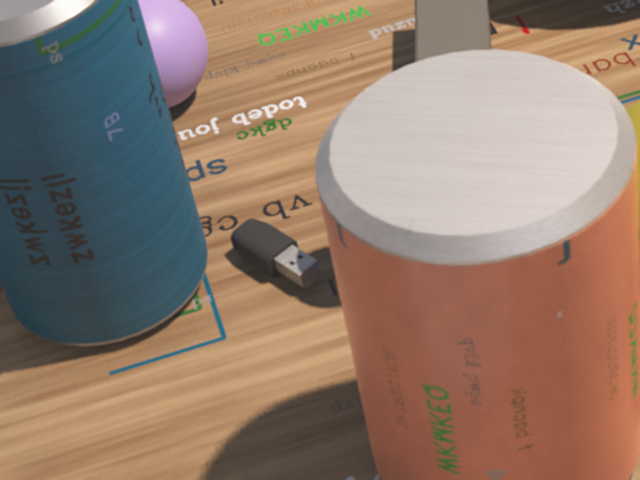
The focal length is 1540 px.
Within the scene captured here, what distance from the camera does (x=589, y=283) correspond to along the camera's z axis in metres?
0.344

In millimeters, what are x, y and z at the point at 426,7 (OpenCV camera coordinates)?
(37, -81, 535)

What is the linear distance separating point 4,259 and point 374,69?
0.549 ft

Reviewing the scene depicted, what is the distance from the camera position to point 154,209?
0.453 m

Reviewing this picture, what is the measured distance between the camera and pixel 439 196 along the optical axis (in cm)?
33.9

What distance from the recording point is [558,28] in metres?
0.562

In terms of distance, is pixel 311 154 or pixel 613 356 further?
pixel 311 154

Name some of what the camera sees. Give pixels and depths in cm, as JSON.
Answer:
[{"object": "can", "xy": [489, 268], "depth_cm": 33.0}]

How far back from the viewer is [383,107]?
366mm

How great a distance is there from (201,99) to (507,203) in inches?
9.77

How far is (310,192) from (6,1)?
14.6cm

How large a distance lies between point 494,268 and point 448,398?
1.78 inches

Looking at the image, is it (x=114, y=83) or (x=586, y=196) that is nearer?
(x=586, y=196)

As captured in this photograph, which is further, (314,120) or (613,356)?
(314,120)

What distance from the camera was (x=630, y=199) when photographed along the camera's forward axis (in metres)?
0.345

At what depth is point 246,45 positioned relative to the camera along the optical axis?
0.584 metres

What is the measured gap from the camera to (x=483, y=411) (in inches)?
14.26

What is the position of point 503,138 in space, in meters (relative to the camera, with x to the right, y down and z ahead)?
(0.042, -0.023, 0.350)
